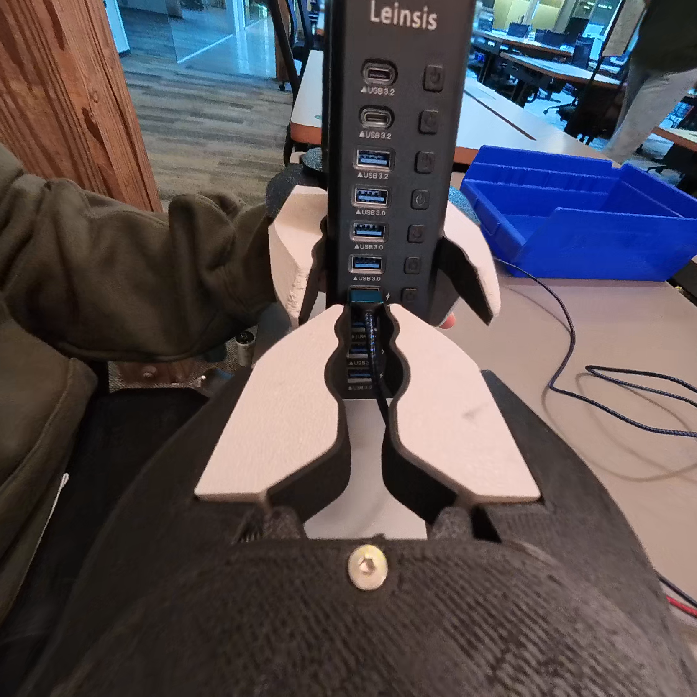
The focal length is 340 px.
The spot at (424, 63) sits 11.2 centimetres from the camera.
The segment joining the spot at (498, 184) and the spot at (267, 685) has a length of 62.9 centimetres.
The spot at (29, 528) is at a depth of 20.5 centimetres.
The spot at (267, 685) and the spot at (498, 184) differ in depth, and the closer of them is the spot at (267, 685).
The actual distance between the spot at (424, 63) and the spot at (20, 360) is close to 26.6 centimetres.
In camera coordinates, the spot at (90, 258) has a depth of 25.2 centimetres.
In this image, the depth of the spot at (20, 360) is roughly 21.4 centimetres.
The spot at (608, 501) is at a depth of 6.2 centimetres.
